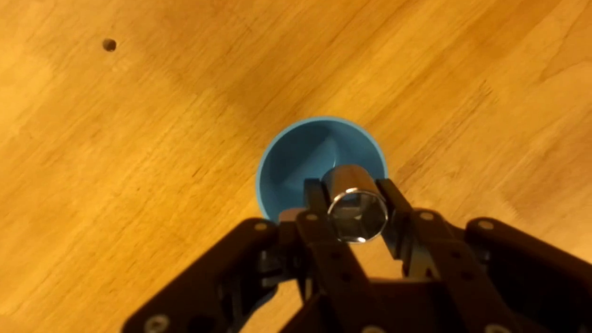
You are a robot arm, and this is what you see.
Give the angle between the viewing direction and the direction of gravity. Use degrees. 13
